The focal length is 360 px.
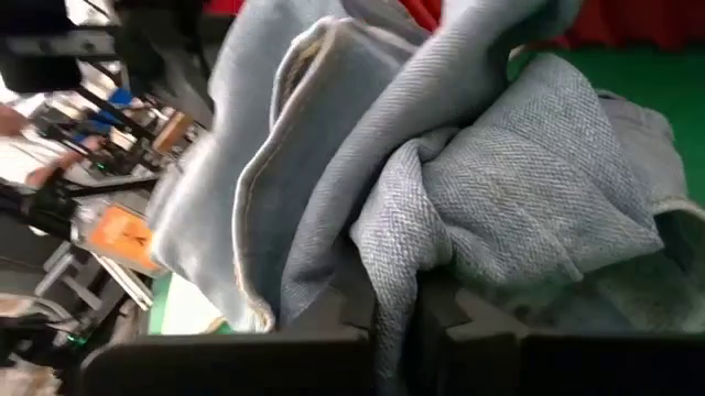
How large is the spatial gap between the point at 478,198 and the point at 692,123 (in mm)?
179

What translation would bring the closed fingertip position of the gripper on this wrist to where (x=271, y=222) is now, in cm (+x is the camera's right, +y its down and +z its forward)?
(-3.5, -1.1, 0.1)

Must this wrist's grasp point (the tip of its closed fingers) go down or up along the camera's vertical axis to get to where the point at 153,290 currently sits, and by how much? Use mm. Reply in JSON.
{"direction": "down", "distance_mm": 136}

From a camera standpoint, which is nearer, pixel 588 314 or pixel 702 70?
pixel 588 314

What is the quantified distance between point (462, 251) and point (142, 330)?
0.60m

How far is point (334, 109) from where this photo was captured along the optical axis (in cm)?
10.5

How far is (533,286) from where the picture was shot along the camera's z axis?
0.286 ft

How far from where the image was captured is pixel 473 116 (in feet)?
0.34

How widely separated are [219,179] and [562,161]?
4.34 inches

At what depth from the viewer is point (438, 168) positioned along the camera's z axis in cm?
9.2

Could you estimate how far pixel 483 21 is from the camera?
0.09m

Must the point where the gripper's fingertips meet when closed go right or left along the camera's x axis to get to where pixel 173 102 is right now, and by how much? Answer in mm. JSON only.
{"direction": "left", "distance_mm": 131}

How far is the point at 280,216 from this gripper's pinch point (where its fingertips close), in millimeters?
35

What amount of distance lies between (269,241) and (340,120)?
0.04 meters

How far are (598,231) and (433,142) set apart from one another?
1.76 inches

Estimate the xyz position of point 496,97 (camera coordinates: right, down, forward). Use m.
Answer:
(0.043, -0.030, 0.105)

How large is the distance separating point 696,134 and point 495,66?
157 mm

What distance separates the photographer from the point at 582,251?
8.4 cm

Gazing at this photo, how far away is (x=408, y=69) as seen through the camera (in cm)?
9.3

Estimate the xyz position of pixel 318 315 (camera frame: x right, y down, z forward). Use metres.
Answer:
(-0.005, 0.020, 0.061)

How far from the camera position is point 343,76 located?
102mm

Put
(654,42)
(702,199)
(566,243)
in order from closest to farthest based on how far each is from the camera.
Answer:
(566,243) < (702,199) < (654,42)

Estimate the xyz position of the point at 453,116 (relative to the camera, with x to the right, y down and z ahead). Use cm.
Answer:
(2.9, -2.3, 10.0)

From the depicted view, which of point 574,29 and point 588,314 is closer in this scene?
point 588,314

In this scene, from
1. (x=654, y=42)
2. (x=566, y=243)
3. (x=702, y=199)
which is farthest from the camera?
(x=654, y=42)

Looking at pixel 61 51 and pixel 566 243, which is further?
pixel 61 51

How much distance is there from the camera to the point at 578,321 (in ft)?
0.35
